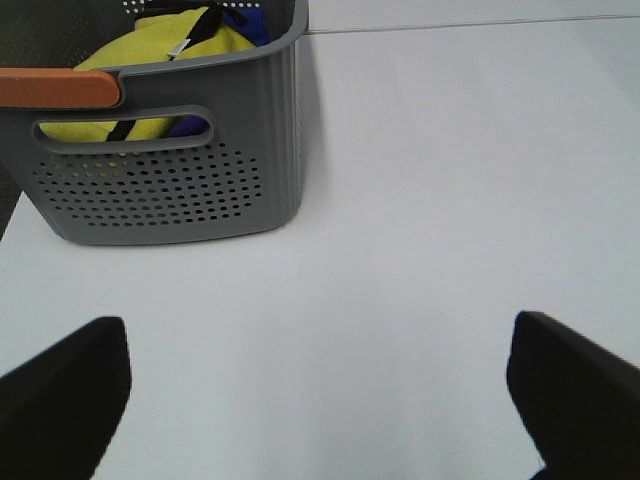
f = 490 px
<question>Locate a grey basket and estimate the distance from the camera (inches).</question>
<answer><180, 150>, 13.4 inches</answer>
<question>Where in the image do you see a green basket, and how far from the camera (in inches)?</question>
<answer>This photo doesn't show any green basket.</answer>
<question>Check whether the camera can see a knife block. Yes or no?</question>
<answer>No.</answer>
